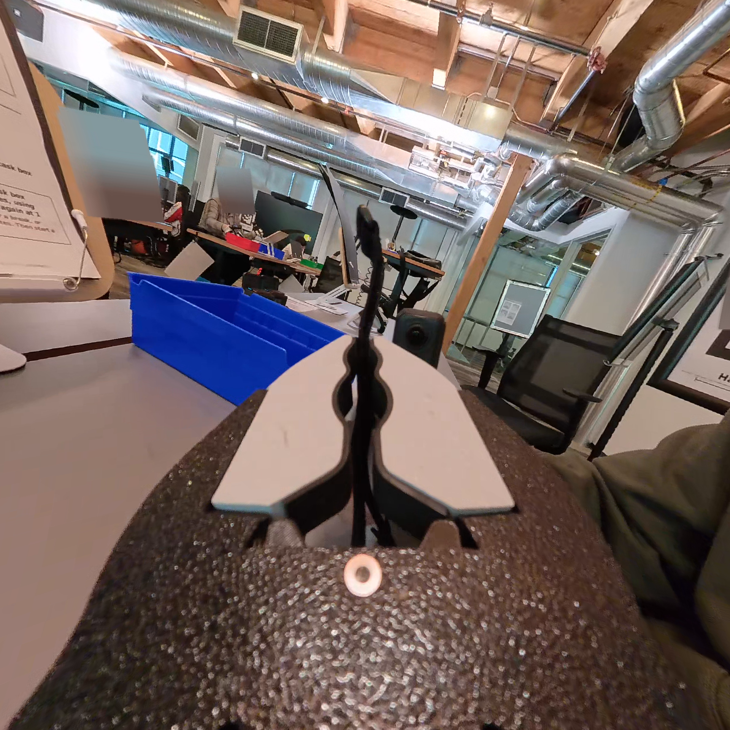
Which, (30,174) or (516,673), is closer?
(516,673)

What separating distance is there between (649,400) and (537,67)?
353.0cm

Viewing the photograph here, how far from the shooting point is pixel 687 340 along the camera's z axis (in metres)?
0.594

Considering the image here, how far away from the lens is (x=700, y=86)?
2.691 m

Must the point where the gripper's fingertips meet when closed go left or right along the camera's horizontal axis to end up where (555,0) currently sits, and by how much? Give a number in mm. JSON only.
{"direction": "right", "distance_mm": 1549}

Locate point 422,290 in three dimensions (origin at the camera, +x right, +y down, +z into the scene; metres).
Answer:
(0.614, -0.801, 3.284)

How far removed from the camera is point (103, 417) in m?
0.293

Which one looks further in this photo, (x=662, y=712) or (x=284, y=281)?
(x=284, y=281)

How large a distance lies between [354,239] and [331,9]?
10.841 feet

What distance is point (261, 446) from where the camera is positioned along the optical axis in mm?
76

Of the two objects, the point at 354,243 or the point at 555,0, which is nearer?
the point at 354,243

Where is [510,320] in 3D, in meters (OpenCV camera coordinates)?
(0.908, -0.276, 1.906)

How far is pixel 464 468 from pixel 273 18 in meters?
4.594

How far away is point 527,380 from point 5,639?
1.934m

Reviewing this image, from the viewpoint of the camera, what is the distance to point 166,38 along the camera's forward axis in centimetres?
345.9

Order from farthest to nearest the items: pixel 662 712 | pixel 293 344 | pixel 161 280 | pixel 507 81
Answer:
1. pixel 507 81
2. pixel 293 344
3. pixel 161 280
4. pixel 662 712

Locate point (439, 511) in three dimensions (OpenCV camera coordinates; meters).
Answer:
(0.015, 0.030, 0.063)

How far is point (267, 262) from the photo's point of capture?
356.8 centimetres

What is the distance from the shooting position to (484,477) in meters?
0.069

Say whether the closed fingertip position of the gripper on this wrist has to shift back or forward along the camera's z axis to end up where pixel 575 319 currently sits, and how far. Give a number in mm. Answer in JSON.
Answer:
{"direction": "forward", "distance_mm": 3485}

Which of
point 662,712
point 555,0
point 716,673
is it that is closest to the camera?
point 662,712

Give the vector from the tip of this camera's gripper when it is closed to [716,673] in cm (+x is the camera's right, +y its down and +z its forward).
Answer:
(24.5, 22.6, 7.0)

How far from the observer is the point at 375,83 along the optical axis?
311.0 cm

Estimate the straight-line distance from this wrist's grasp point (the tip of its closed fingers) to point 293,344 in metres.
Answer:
0.447

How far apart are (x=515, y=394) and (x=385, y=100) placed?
129.66 inches

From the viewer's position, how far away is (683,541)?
0.919 feet

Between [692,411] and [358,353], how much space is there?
3.583m
